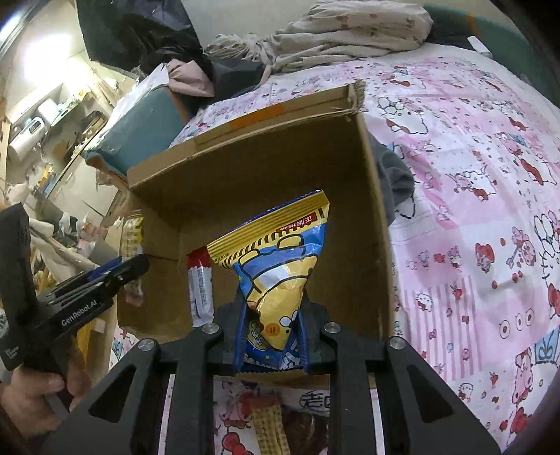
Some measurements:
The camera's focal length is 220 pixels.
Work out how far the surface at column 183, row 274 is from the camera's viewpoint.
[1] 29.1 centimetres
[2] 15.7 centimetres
1
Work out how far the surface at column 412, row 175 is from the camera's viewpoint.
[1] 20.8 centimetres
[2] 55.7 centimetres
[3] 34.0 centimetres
1
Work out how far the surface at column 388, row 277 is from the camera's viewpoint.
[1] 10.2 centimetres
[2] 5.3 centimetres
1
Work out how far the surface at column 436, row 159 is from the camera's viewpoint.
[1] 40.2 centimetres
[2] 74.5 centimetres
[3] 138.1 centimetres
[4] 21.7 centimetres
4
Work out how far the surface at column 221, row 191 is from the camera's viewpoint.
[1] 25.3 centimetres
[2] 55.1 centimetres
1
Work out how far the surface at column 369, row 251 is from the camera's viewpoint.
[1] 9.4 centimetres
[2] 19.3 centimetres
2
